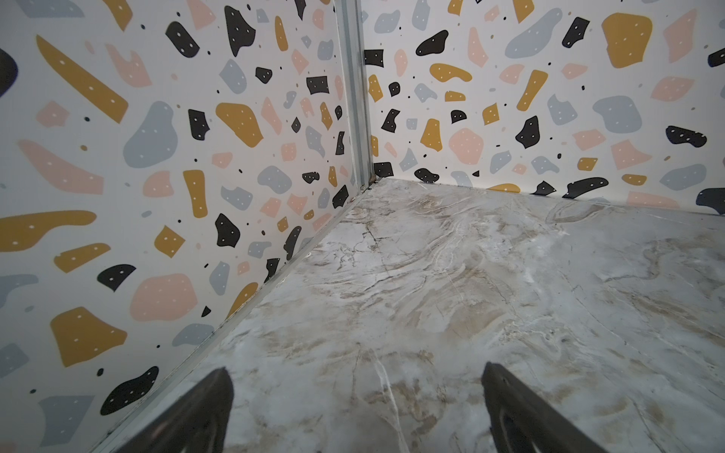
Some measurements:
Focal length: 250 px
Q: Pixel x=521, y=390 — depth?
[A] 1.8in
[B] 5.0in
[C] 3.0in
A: [C] 3.0in
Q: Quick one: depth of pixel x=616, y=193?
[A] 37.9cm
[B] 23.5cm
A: [A] 37.9cm
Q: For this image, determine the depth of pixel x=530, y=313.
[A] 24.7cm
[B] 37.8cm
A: [A] 24.7cm
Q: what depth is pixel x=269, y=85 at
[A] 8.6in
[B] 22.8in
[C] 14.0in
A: [C] 14.0in
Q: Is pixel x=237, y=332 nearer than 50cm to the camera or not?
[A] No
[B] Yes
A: [B] Yes
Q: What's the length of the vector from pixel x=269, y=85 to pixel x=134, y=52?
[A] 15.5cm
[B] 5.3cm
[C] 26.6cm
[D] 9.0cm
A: [A] 15.5cm
